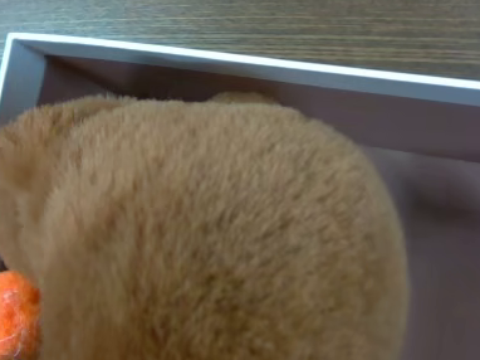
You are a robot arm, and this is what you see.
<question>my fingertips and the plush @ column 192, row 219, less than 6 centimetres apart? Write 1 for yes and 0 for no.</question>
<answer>1</answer>
